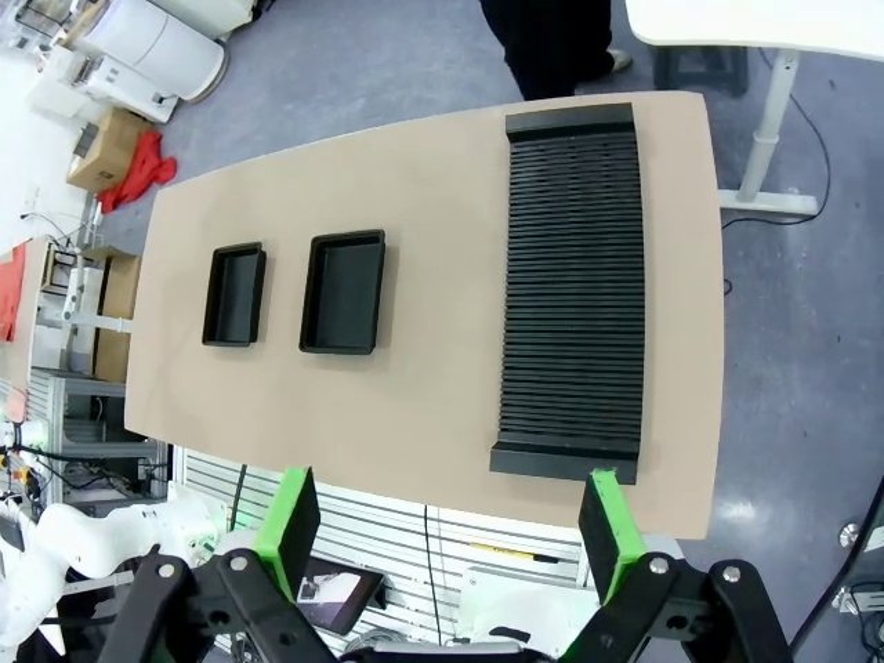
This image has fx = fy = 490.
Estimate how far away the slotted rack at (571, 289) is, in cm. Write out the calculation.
Physical size ≈ 17.9 cm
Edges: (505, 288), (645, 295)
Size in the image = √((645 - 505)² + (295 - 288)²) = 140 px
Depth = focal length × physical size / size in the image = 490 × 17.9 / 140 = 62.6 cm
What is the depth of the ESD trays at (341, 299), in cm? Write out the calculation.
Physical size ≈ 18.9 cm
Edges: (336, 352), (348, 232)
Size in the image = √((348 - 336)² + (352 - 232)²) = 121 px
Depth = focal length × physical size / size in the image = 490 × 18.9 / 121 = 76.5 cm
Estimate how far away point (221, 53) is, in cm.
241.1
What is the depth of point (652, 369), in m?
0.567
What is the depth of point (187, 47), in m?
2.199
